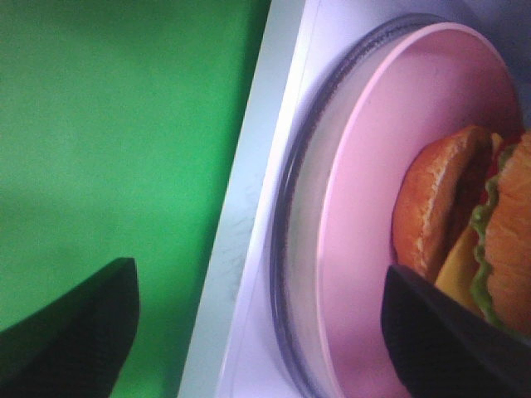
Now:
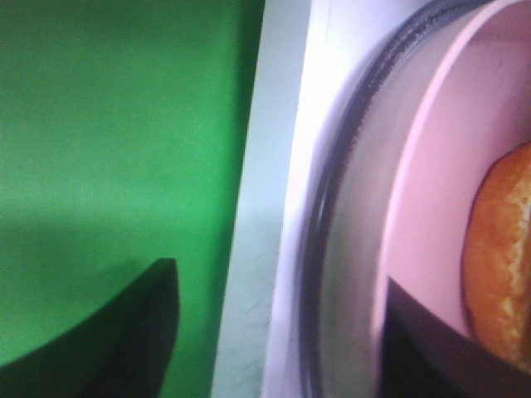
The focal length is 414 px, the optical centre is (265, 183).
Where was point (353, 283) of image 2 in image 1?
[311, 207]
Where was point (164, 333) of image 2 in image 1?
on the gripper
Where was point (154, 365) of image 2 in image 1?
on the gripper
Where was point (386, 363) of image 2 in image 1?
on the gripper
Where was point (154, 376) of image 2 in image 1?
on the gripper
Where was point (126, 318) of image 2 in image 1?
on the gripper
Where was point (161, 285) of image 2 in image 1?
on the gripper
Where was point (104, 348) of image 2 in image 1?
on the gripper
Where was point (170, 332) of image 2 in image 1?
on the gripper
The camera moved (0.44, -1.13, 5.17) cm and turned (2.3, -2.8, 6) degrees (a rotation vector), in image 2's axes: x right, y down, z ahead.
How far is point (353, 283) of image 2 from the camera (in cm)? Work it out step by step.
In image 1: (311, 207)
Lens distortion: small
Without the rotation = (311, 207) rotated by (-2.3, 2.8, -6) degrees = (335, 218)
Parallax in y = 218 - 283 = -65 px
Pixels from centre = 218 - 183 = 35 px
Depth = (focal length * move down - pixels from centre * move ahead) / parallax = (414 * (-1.13) - 35 * 5.17) / (-65) = (-467.82 - 180.95) / (-65) = -648.77 / (-65) = 10.0 cm
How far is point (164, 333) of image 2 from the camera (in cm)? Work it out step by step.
In image 1: it moves with the camera, so can't triangulate
Depth ~ 10.7 cm
